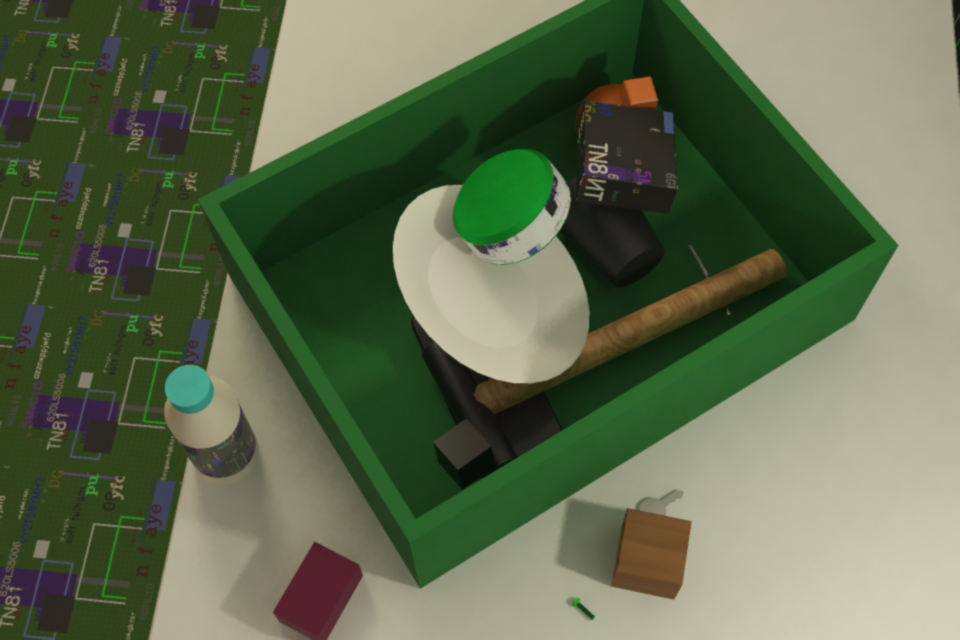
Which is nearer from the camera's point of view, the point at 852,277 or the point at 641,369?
the point at 852,277

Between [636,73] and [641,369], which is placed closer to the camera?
[641,369]

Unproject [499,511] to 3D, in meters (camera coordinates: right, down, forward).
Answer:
(0.013, 0.130, 0.848)

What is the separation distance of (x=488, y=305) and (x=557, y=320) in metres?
0.057

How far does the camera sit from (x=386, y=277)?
100.3 centimetres

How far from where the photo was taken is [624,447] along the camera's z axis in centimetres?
89.9

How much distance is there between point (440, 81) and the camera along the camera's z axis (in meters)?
0.943

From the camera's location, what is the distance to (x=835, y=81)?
1.085 m

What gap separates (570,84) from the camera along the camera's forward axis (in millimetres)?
1044

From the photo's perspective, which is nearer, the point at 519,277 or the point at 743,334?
the point at 743,334

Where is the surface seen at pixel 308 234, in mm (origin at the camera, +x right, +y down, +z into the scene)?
(-138, -69, 1001)

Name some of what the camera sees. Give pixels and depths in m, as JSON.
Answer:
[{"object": "plate", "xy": [488, 299], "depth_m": 0.929}, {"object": "key", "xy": [658, 504], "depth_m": 0.917}]

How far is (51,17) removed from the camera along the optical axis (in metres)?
2.230

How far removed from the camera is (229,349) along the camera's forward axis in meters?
0.980

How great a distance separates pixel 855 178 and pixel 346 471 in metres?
0.486

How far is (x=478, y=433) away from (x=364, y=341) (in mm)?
151

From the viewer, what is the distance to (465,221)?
0.909 meters

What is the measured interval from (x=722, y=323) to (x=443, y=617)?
1.035ft
